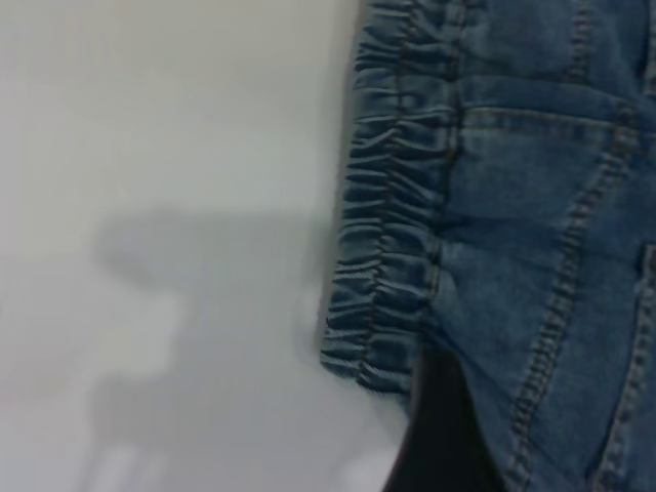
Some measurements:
Relative to the camera, the surface at 233,203 sits at a depth of 261 millimeters.
The estimated depth of the surface at 76,371 from the camera is 247 millimeters.
The camera sees the surface at 136,122 at a depth of 255 millimeters.
